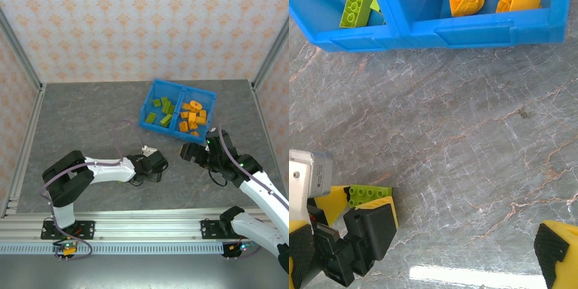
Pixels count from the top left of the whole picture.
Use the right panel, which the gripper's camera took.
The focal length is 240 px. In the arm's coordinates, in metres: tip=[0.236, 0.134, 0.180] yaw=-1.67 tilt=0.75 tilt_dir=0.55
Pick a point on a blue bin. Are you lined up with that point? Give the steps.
Blue bin: pixel (474, 33)
Going straight down, the gripper lands at: (504, 194)
Offset right in the image ≈ -0.010 m
Offset up in the image ≈ 0.151 m
Image right, in the arm's axes = (cos(yaw), sin(yaw)) = (cos(-1.67), sin(-1.67)) = (-0.099, -0.995)
Image up, in the arm's axes = (-sin(yaw), cos(yaw)) = (0.995, -0.099)
Move = offset right * image right + offset up * image up = -0.010 * (-0.099, -0.995) + 0.151 * (0.995, -0.099) = (0.151, -0.005) m
Target = tip + move = (0.236, 0.134) + (0.151, -0.005) = (0.387, 0.129) m
Length of the move = sqrt(0.151^2 + (-0.005)^2) = 0.151 m
Lined up (within 0.02 m)? 0.151 >= 0.02, so no
